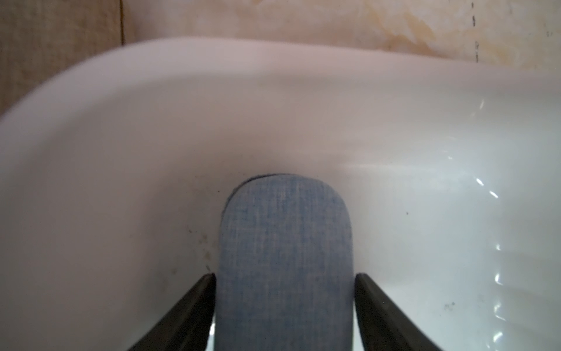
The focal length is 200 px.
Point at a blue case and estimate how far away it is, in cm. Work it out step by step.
Pixel: (285, 243)
Endpoints: (218, 261), (353, 264)
Size in the image = sqrt((353 - 218)^2 + (264 - 261)^2) = 135 px
Real size ≈ 5.6 cm
Distance = focal length * real size / size in the image = 200 * 5.6 / 135 = 8.3 cm
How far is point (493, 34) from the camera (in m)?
0.15
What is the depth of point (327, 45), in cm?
12.1
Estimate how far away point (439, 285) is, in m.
0.12
